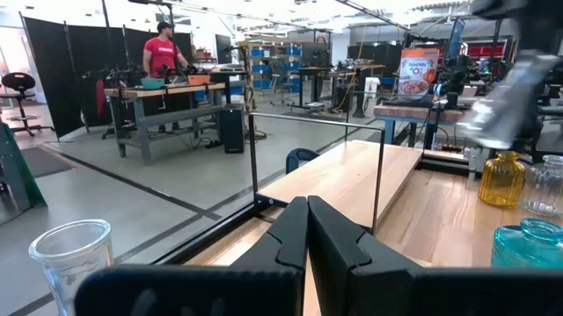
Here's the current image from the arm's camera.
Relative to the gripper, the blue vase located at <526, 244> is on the right.
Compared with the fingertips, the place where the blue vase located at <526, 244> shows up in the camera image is lower.
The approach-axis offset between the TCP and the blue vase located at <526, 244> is 0.144 m.
